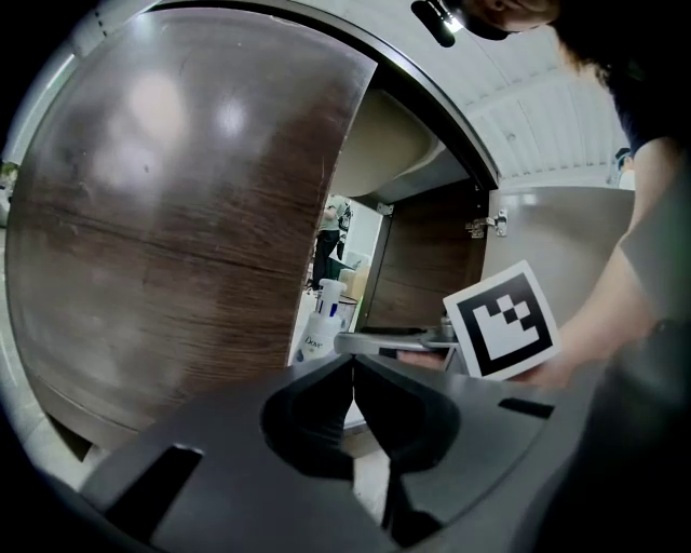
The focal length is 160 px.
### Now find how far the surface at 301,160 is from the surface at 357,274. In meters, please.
Around 2.597 m.

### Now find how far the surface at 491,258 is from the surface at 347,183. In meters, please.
Around 0.373 m.

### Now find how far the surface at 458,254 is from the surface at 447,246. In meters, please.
Around 0.040 m.

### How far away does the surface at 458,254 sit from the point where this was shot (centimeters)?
Around 36.2 cm.

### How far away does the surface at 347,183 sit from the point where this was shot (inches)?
Around 14.8 in.

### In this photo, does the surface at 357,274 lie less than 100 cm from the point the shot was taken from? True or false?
False.

